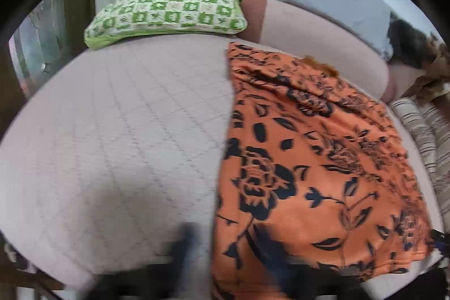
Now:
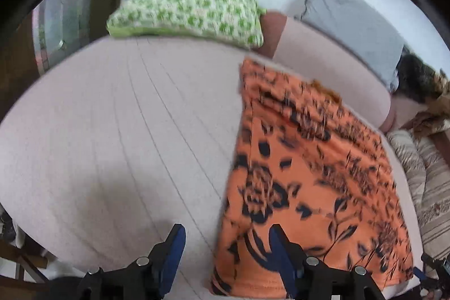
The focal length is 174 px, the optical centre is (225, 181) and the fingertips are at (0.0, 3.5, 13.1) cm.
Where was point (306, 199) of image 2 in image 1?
[314, 183]
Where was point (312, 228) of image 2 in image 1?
[323, 216]
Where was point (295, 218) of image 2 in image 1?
[305, 206]
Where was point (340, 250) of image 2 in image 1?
[357, 237]
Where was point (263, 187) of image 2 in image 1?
[263, 175]
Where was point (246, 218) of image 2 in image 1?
[245, 212]
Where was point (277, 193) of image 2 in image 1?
[281, 179]
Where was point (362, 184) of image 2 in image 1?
[375, 158]
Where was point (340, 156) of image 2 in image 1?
[347, 130]
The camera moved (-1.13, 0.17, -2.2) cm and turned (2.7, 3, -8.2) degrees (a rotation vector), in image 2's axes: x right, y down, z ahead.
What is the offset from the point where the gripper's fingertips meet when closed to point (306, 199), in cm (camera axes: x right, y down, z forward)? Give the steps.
In image 1: (314, 183)
Lens distortion: small
Without the rotation = (314, 183) rotated by (-2.7, -3, 8.2) degrees = (301, 203)
Disparity in x = 301 - 306 = -5 px, too small to triangulate
Estimated depth: about 16.9 cm
Right of the camera: about 8.5 cm
Down from the camera: about 1.9 cm
From the fingertips = (right, down, depth) - fingertips = (8.5, 1.9, 16.9) - (0.0, 3.5, 13.1) = (8.5, -1.6, 3.8) cm
If I closed now, would that point be between the fingertips? no
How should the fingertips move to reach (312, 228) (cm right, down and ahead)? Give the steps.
In image 1: (323, 216)
Lens distortion: too large to triangulate
Estimated depth: about 15.2 cm
Right of the camera: about 8.5 cm
Down from the camera: about 4.5 cm
From the fingertips = (right, down, depth) - fingertips = (8.5, 4.5, 15.2) - (0.0, 3.5, 13.1) = (8.5, 1.0, 2.1) cm
If I closed now, would that point be between the fingertips? no
